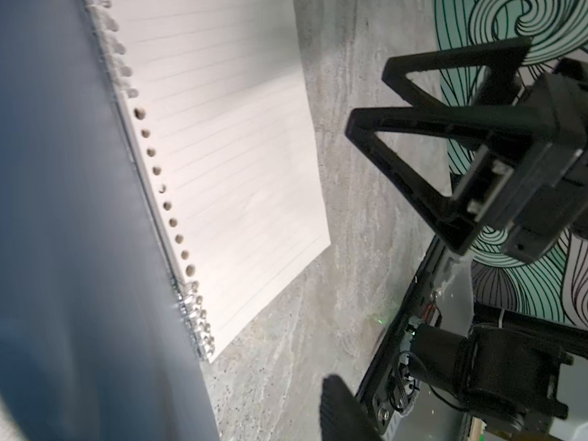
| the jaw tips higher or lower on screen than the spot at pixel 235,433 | Higher. |
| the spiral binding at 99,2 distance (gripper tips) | 0.16 m. |
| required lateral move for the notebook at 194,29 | Left. |
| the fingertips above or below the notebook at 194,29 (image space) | Below. |
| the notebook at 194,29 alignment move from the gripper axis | 0.03 m to the left; 0.07 m up. |
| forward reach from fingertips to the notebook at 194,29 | 0.16 m. |
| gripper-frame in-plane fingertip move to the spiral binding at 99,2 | 0.07 m to the left; 0.08 m up. |
